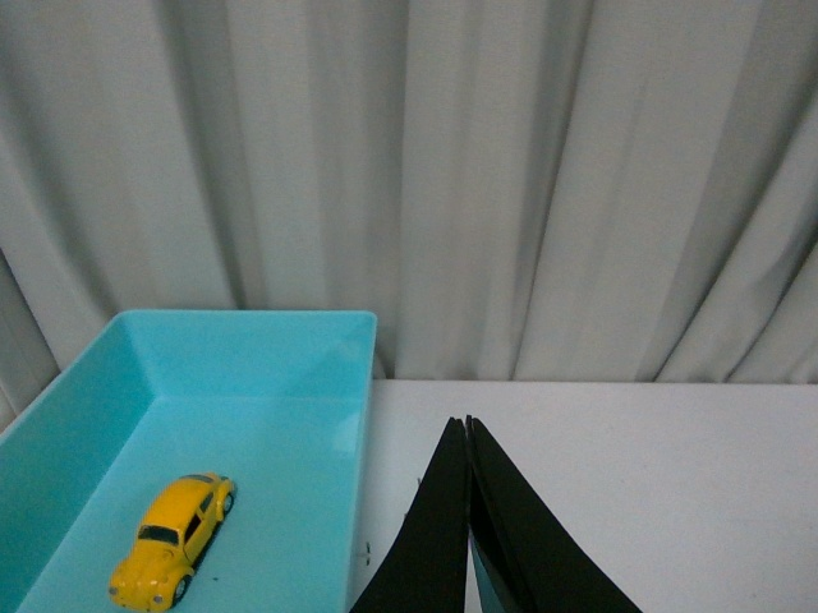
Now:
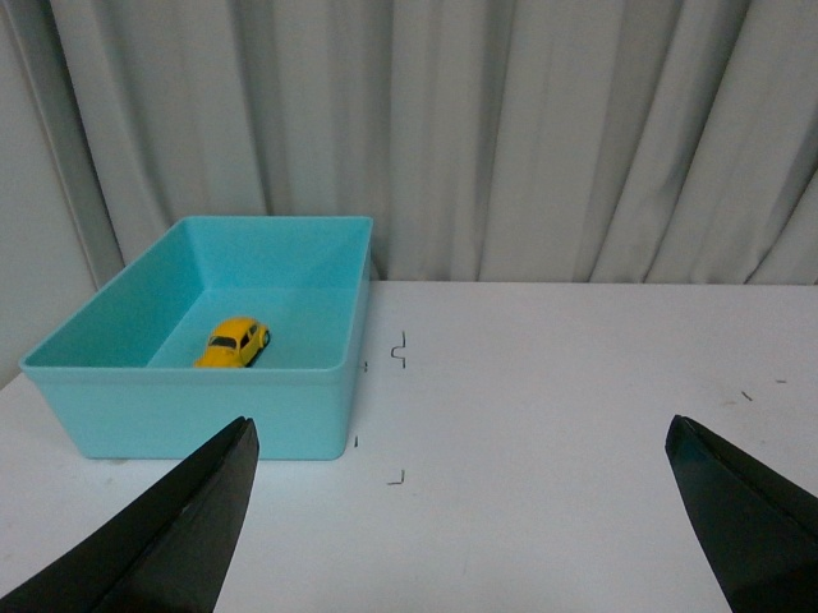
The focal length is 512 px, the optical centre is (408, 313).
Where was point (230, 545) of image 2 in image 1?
on the gripper
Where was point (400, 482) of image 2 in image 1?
hidden
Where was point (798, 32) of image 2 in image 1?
out of view
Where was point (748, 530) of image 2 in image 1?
on the gripper
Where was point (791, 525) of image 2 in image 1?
on the gripper
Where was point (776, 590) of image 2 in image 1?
on the gripper
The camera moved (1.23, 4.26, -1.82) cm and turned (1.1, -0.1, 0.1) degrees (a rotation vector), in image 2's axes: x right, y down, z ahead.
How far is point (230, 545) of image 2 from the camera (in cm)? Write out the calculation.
Match in image 1: it moves with the camera, so can't triangulate
Depth ≈ 8.8 cm
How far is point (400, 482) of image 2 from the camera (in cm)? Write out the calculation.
Match in image 1: hidden, so can't triangulate
Depth ≈ 41.2 cm
